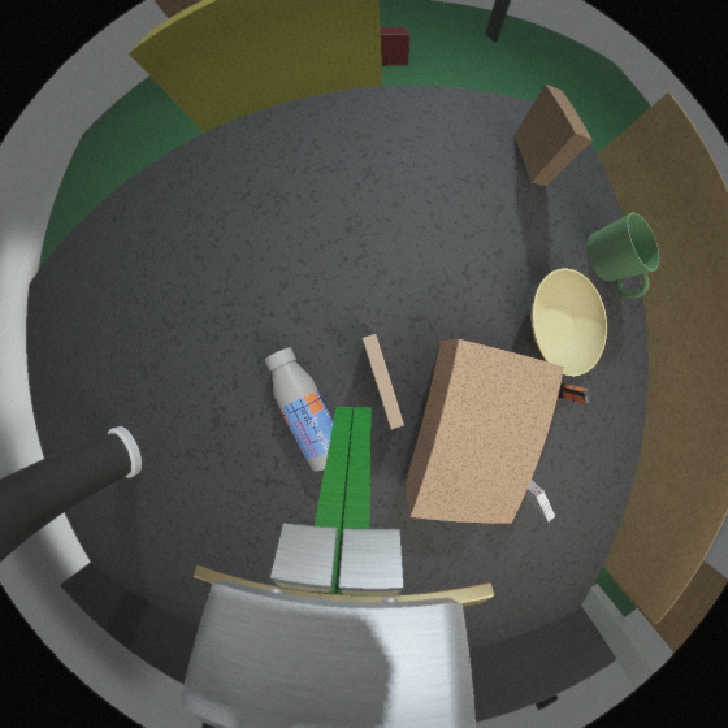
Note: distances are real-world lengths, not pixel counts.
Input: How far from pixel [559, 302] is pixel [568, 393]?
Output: About 109mm.
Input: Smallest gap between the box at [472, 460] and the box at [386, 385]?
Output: About 26mm.
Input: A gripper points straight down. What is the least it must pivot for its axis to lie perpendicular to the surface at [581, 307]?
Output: About 36 deg.
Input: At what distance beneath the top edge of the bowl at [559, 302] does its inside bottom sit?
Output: About 31mm.
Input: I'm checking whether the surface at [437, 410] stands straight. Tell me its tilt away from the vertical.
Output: About 1 deg.
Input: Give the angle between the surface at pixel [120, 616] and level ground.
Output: About 90 deg.
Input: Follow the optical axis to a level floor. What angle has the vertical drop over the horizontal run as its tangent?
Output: About 85 deg.
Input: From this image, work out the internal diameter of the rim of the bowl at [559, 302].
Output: About 115mm.
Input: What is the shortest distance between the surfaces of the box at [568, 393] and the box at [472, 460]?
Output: About 44mm.
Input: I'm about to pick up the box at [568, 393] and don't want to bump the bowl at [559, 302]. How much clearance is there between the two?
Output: About 11mm.
